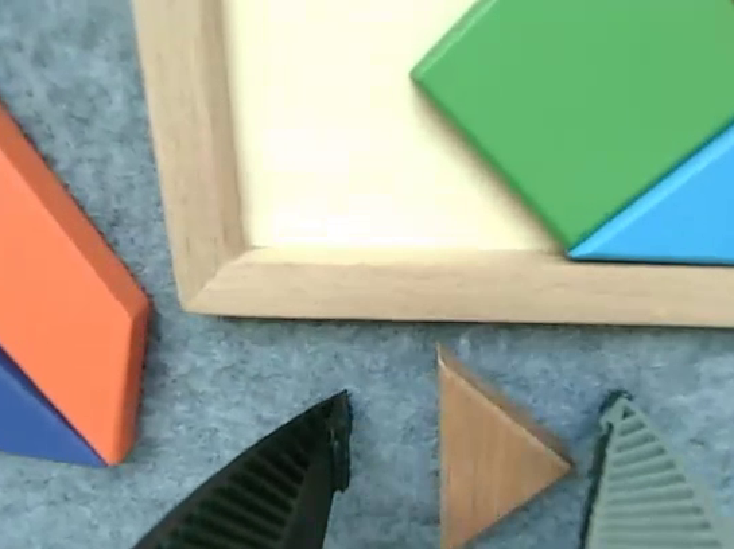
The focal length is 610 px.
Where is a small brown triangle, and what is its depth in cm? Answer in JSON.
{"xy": [486, 458], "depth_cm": 11.6}
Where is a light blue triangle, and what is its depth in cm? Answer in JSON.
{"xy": [721, 201], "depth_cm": 9.0}
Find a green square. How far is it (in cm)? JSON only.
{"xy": [599, 106], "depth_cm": 8.5}
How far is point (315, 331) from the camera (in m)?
0.112
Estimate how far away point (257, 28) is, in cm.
8.9
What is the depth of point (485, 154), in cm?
8.9
